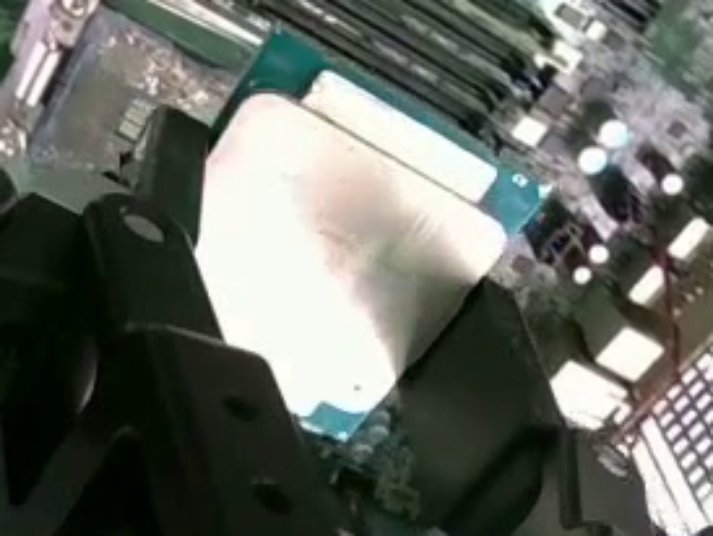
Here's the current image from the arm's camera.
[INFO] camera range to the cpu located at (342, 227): 14.3 centimetres
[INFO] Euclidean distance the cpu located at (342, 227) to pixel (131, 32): 15.8 centimetres
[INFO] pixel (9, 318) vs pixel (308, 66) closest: pixel (9, 318)
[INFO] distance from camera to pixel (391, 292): 14.9 centimetres
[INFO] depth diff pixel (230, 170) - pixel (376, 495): -23.2 centimetres
